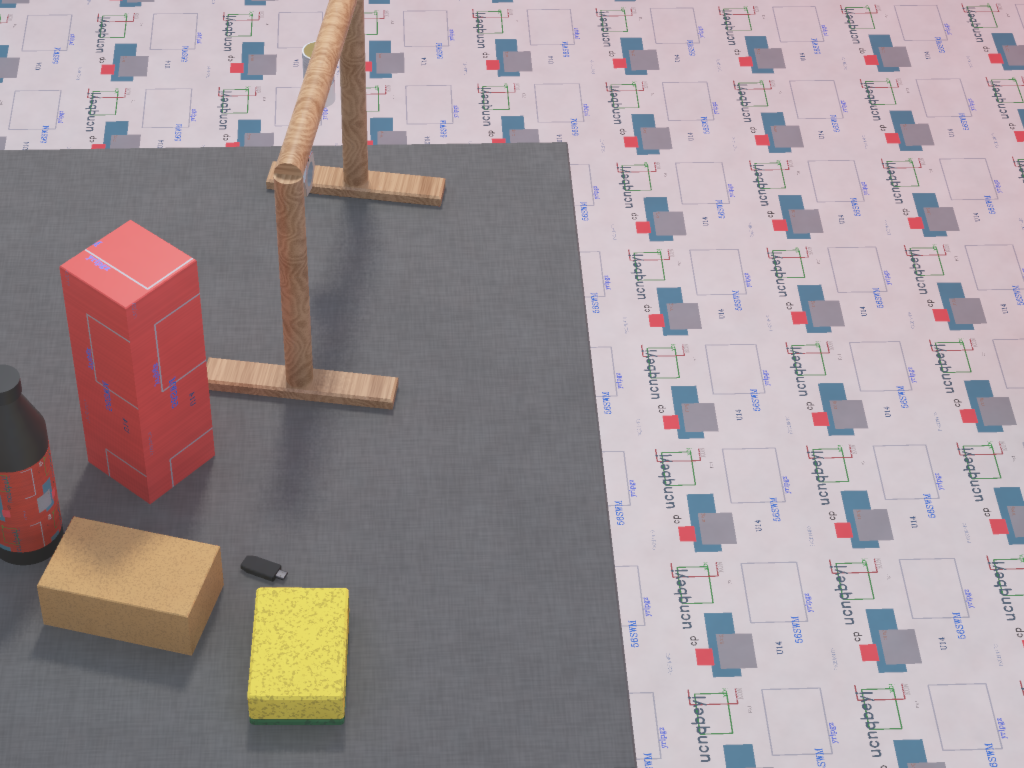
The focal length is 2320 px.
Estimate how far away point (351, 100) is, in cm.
203.3
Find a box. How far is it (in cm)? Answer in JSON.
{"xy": [139, 359], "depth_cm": 172.6}
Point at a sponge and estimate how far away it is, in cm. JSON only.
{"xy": [299, 656], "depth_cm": 168.1}
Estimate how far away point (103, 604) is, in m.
1.703
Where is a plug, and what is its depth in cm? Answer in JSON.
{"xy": [263, 568], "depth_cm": 177.6}
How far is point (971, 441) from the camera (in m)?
3.177
